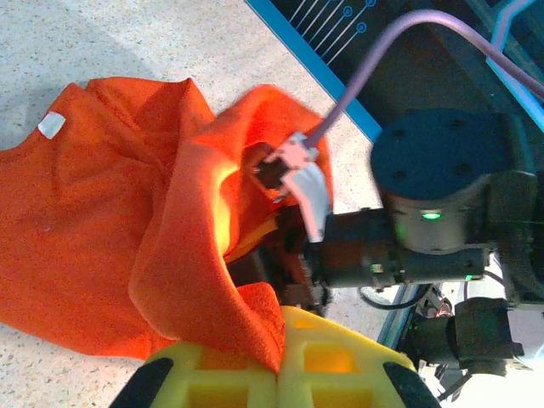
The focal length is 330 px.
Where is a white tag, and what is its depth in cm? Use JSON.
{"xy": [51, 125], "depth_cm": 32.4}
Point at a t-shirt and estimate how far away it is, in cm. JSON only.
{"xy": [93, 212], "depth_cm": 31.2}
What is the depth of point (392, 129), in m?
0.175
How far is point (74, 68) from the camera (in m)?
0.381
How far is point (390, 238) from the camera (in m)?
0.214
